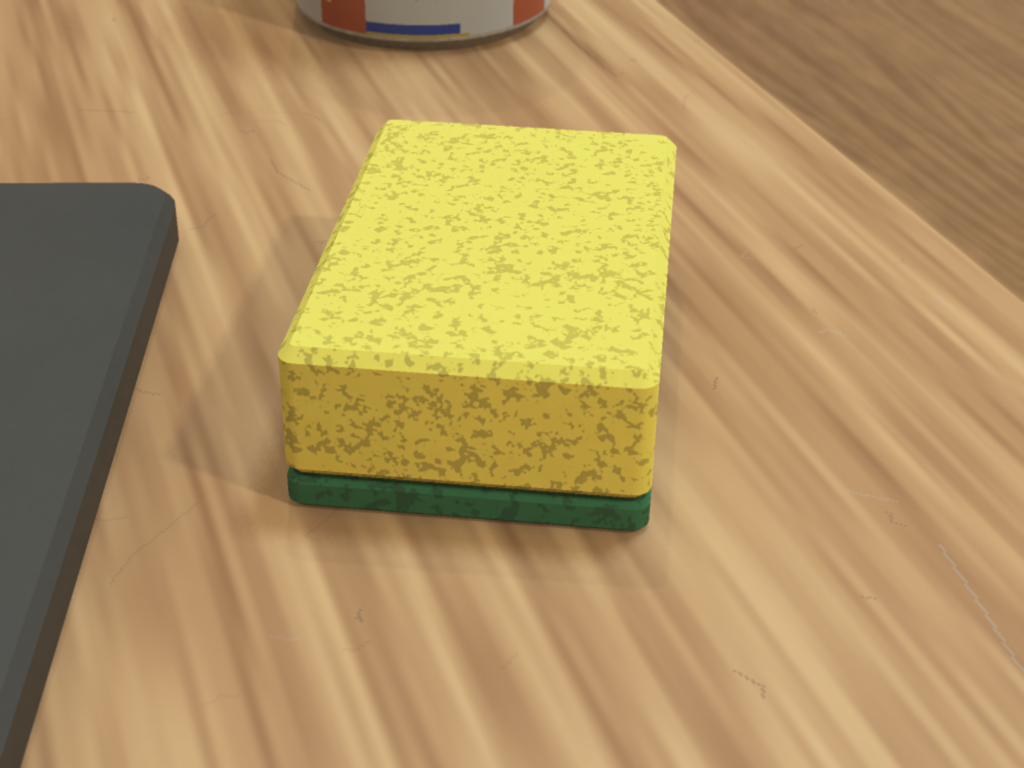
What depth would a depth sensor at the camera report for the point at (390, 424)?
26.0 centimeters
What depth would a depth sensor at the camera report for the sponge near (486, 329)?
26.2 centimeters
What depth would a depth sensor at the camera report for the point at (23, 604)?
23.2 centimeters
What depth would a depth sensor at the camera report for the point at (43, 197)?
34.0 centimeters
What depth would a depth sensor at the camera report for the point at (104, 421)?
27.4 centimeters
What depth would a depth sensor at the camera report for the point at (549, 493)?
26.6 centimeters
